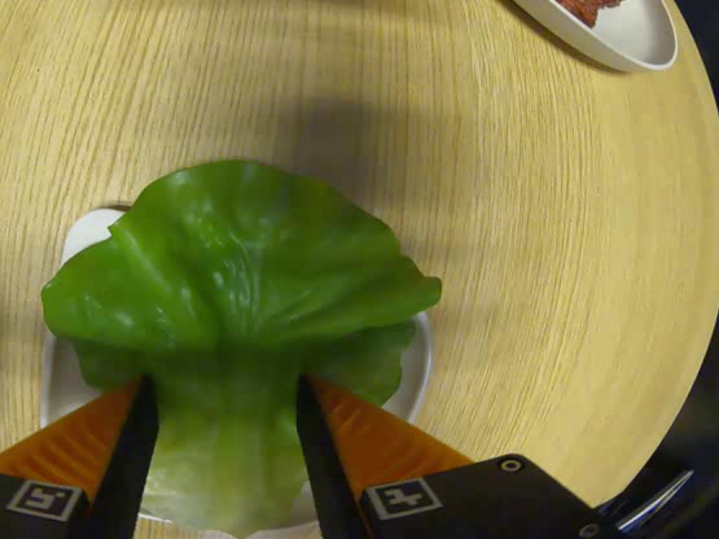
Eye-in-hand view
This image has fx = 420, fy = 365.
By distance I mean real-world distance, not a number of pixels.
how far is it pixel (56,364) to pixel (521,127)
22.7 cm
Where along the depth axis is pixel (57,477), counting from the camera?
6.8 cm
pixel (121,288) or pixel (521,127) nearer to camera
Pixel (121,288)
I want the one farther from the camera, pixel (56,364) or pixel (389,86).
Pixel (389,86)
Can you tell me which is farther away, pixel (452,65) or pixel (307,189)?
Pixel (452,65)
Distance of pixel (452,65) relative to pixel (389,86)?
3.6 cm
